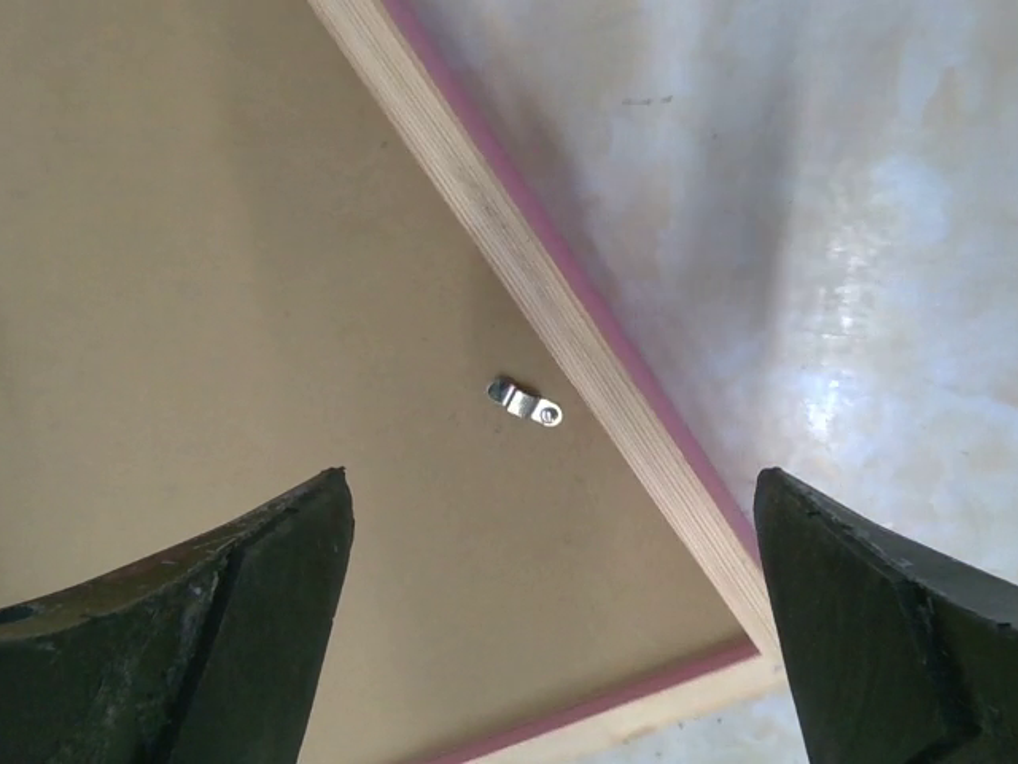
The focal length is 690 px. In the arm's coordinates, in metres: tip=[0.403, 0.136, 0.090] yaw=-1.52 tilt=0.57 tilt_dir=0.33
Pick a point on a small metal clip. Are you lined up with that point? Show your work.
Small metal clip: at (517, 398)
Where the gripper would land: (590, 393)
Error right in the image: about -0.023 m
Error up in the image: about -0.004 m
Image right, in the arm's axes = (cos(yaw), sin(yaw)) = (cos(-1.52), sin(-1.52)) = (0.051, -0.999)
Image up, in the arm's axes = (-sin(yaw), cos(yaw)) = (0.999, 0.051)
Move = error right * image right + error up * image up = -0.023 * (0.051, -0.999) + (-0.004) * (0.999, 0.051) = (-0.005, 0.023) m
Target = tip + move = (0.403, 0.136) + (-0.005, 0.023) = (0.398, 0.159) m
Length of the move = sqrt((-0.005)^2 + 0.023^2) = 0.024 m
Lined up (within 0.02 m)? 0.024 >= 0.02, so no
